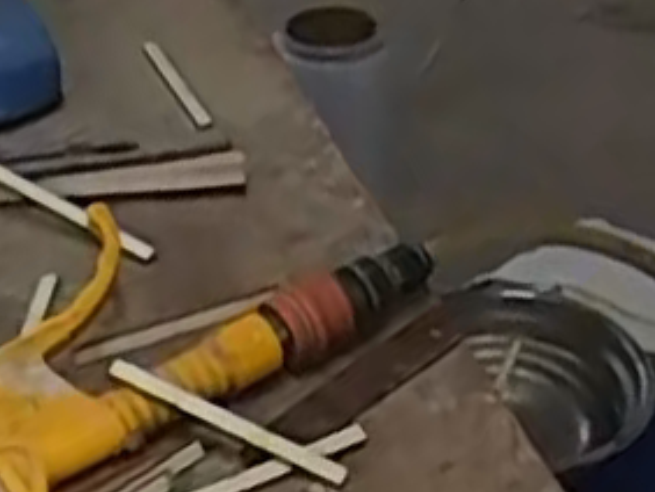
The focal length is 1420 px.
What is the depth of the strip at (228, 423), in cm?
44.3
